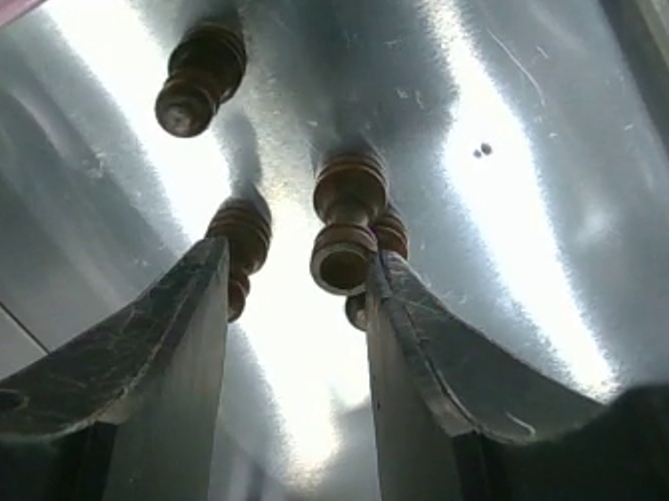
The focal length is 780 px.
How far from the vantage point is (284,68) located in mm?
164

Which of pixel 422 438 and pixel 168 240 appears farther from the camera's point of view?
pixel 168 240

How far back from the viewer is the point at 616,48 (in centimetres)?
15.6

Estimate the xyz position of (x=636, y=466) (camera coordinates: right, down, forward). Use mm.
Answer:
(15, 11, 41)

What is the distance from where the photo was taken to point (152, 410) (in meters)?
0.078

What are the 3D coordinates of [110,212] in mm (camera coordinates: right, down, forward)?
(-55, -9, 191)

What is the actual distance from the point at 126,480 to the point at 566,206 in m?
0.135

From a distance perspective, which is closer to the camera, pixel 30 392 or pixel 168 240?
pixel 30 392

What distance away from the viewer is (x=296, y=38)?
16.0cm

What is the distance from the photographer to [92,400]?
77 millimetres

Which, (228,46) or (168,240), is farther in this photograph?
(168,240)

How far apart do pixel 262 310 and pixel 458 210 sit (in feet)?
0.193

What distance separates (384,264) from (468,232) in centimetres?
5.7

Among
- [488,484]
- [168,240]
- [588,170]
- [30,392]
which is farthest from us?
[168,240]

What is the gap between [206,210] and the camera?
189 mm

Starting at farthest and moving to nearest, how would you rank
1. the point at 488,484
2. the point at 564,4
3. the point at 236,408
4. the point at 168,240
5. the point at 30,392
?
the point at 236,408
the point at 168,240
the point at 564,4
the point at 30,392
the point at 488,484

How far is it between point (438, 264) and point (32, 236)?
0.102m

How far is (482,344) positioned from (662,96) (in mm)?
90

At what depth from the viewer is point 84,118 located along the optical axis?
17.5 centimetres

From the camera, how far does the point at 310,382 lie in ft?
0.727

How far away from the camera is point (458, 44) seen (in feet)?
0.517

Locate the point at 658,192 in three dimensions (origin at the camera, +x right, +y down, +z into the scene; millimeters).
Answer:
(72, -13, 175)
